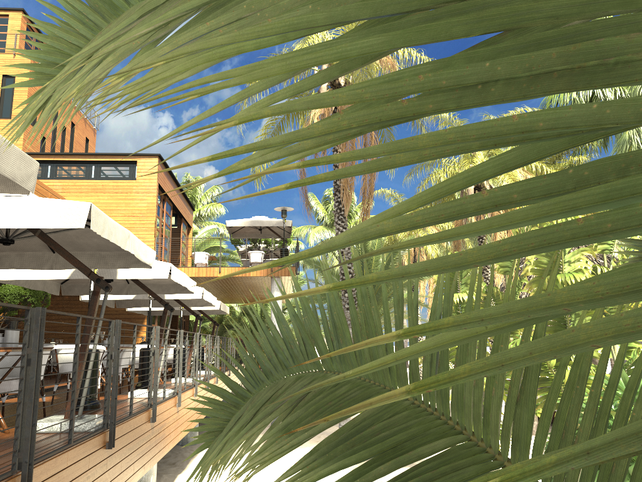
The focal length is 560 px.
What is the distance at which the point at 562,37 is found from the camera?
331 mm

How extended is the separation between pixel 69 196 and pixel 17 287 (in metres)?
6.98

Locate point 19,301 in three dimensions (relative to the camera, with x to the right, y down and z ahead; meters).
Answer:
(-6.47, 1.52, 11.91)

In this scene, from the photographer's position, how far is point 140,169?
18.6 meters

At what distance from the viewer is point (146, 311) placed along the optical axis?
53.4 ft

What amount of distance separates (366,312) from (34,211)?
408 cm

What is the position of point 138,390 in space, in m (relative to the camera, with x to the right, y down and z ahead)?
(-2.79, 2.44, 8.48)

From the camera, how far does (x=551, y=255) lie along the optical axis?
663cm

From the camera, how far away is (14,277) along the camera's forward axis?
7554mm

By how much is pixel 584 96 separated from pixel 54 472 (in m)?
24.2

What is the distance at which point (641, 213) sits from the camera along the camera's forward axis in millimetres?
223

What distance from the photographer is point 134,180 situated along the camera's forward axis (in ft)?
60.7

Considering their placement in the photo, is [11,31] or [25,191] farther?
[11,31]

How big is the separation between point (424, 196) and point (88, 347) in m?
5.68

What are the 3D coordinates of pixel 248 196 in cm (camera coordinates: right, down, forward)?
(-3, -2, 25)

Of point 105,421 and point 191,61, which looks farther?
point 105,421

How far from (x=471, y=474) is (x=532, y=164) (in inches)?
665

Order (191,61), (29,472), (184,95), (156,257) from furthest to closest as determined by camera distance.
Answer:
(156,257) → (29,472) → (191,61) → (184,95)

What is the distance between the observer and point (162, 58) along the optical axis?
38 centimetres

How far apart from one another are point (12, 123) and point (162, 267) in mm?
23609

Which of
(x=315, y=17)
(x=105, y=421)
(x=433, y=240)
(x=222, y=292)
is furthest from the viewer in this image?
(x=222, y=292)

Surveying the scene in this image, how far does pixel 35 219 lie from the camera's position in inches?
173

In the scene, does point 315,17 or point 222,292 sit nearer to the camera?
point 315,17
